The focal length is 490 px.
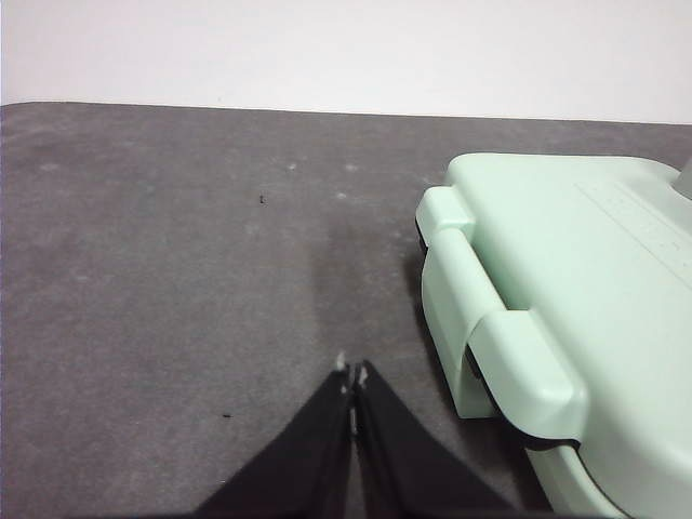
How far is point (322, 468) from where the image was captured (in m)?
0.08

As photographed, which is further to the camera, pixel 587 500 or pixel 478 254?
pixel 478 254

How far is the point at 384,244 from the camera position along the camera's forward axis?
0.40m

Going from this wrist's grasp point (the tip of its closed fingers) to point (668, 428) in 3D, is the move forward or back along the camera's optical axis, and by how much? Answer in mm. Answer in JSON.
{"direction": "forward", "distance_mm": 32}

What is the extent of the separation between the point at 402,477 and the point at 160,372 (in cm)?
22.8

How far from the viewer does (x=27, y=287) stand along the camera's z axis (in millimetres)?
321

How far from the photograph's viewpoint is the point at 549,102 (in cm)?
70.8

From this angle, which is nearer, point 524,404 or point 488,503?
point 488,503

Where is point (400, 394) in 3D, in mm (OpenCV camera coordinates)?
(25, 73, 269)

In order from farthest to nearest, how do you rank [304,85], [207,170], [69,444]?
1. [304,85]
2. [207,170]
3. [69,444]

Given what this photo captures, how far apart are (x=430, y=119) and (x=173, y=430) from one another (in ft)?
1.87

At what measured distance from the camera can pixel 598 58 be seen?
68.0cm

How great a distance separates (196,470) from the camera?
223 mm

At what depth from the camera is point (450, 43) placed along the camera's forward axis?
25.50 inches

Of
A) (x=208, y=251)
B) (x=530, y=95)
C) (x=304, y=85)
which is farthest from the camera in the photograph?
(x=530, y=95)

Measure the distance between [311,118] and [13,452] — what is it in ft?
1.73

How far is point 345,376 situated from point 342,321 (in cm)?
20.6

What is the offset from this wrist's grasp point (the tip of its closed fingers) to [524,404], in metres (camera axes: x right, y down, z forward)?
(0.062, 0.023, 0.057)

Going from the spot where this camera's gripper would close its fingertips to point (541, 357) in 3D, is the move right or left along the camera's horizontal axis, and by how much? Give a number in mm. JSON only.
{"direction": "right", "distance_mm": 71}

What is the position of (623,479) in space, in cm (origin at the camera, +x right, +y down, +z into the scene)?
(8.7, 7.1, 16.0)

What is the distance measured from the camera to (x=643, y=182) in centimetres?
31.6

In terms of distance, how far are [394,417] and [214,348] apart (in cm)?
21.7

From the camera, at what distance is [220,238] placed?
0.39 meters

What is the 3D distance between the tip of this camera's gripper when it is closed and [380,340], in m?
0.18

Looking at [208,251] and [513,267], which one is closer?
[513,267]

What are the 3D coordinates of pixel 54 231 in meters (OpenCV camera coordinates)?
(-0.230, -0.022, 0.379)

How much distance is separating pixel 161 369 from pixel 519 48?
2.015 ft
